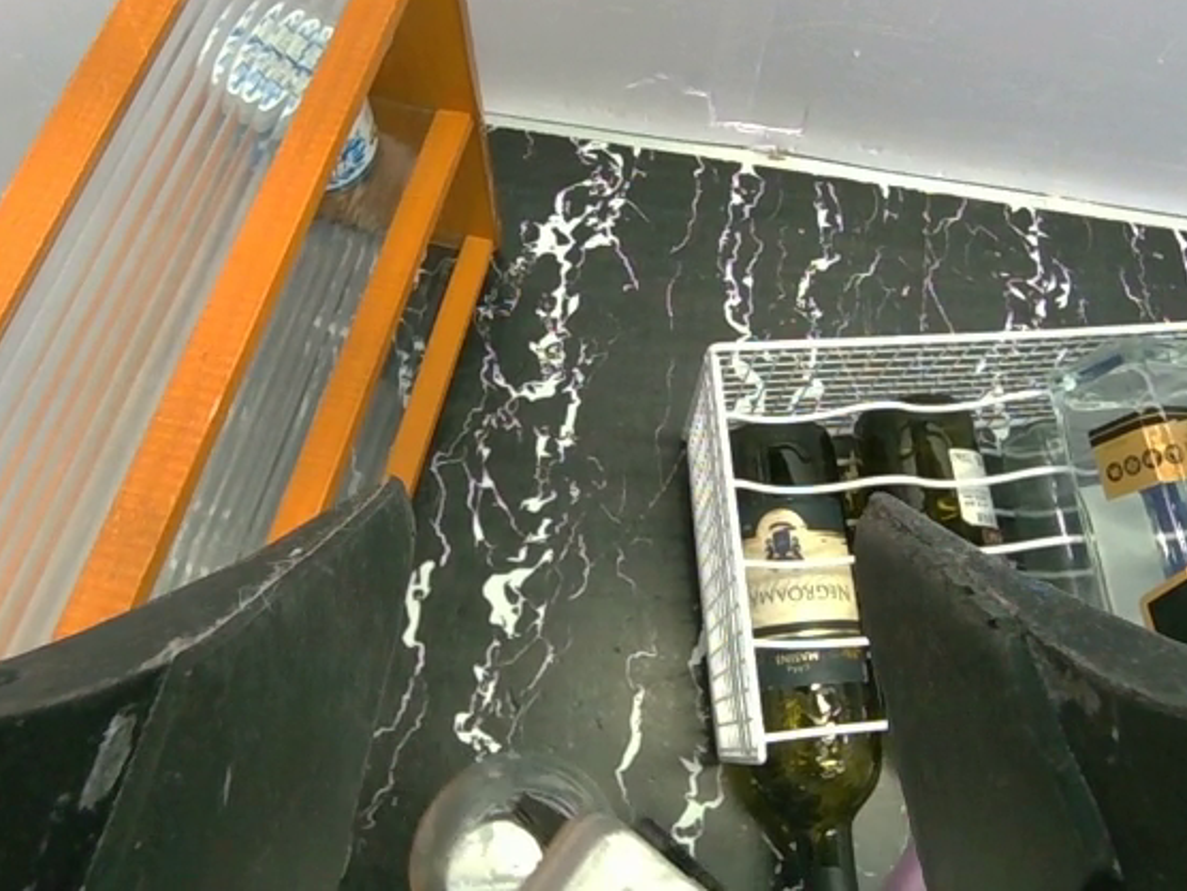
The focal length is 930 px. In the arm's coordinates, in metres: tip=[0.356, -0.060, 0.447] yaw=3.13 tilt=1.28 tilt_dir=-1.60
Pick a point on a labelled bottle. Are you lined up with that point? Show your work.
Labelled bottle: at (1147, 430)
Spot straight below the gripper: (588, 704)
Gap right in the image ≈ 0.263 m
Gap up in the image ≈ 0.113 m
Image right, in the arm's axes = (cos(yaw), sin(yaw)) = (cos(3.13), sin(3.13)) = (-1.000, 0.012)
Image up, in the arm's axes = (-sin(yaw), cos(yaw)) = (-0.012, -1.000)
Move = gap right × image right + gap up × image up = 0.263 × (-1.000, 0.012) + 0.113 × (-0.012, -1.000) = (-0.264, -0.110) m
New position = tip + move = (0.356, -0.060) + (-0.264, -0.110) = (0.092, -0.170) m
Length of the move = √((-0.264)² + (-0.110)²) = 0.286 m
Lined up (within 0.02 m)? 0.286 ≥ 0.02, so no
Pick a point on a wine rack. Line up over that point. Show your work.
Wine rack: at (801, 379)
Spot straight below the gripper: (588, 704)
Gap right in the image ≈ 0.113 m
Gap up in the image ≈ 0.164 m
Image right, in the arm's axes = (cos(yaw), sin(yaw)) = (cos(3.13), sin(3.13)) = (-1.000, 0.012)
Image up, in the arm's axes = (-sin(yaw), cos(yaw)) = (-0.012, -1.000)
Move = gap right × image right + gap up × image up = 0.113 × (-1.000, 0.012) + 0.164 × (-0.012, -1.000) = (-0.115, -0.163) m
New position = tip + move = (0.356, -0.060) + (-0.115, -0.163) = (0.241, -0.223) m
Length of the move = √((-0.115)² + (-0.163)²) = 0.199 m
Already lined up (within 0.02 m)? 0.199 ≥ 0.02, so no
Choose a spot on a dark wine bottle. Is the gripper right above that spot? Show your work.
Dark wine bottle: at (808, 789)
Spot straight below the gripper: (588, 704)
Gap right in the image ≈ 0.114 m
Gap up in the image ≈ -0.047 m
Image right, in the arm's axes = (cos(yaw), sin(yaw)) = (cos(3.13), sin(3.13)) = (-1.000, 0.012)
Image up, in the arm's axes = (-sin(yaw), cos(yaw)) = (-0.012, -1.000)
Move = gap right × image right + gap up × image up = 0.114 × (-1.000, 0.012) + (-0.047) × (-0.012, -1.000) = (-0.113, 0.048) m
New position = tip + move = (0.356, -0.060) + (-0.113, 0.048) = (0.243, -0.012) m
Length of the move = √((-0.113)² + 0.048²) = 0.123 m
Lined up (within 0.02 m)? 0.123 ≥ 0.02, so no
